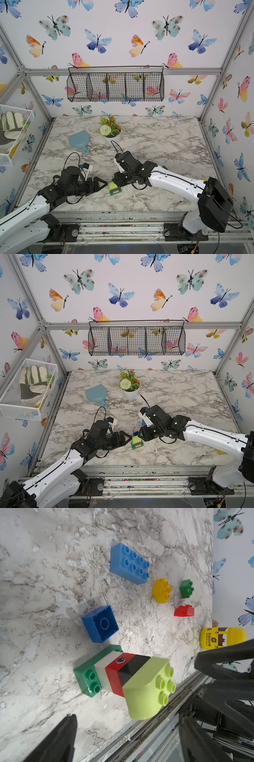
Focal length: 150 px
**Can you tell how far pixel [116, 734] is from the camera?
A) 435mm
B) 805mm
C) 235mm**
C

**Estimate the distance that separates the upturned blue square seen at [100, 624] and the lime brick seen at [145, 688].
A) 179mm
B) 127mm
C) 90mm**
C

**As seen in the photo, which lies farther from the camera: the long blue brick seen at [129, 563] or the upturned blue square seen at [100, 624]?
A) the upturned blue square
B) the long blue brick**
B

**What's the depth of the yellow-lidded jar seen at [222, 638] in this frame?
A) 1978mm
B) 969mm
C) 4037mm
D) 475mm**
D

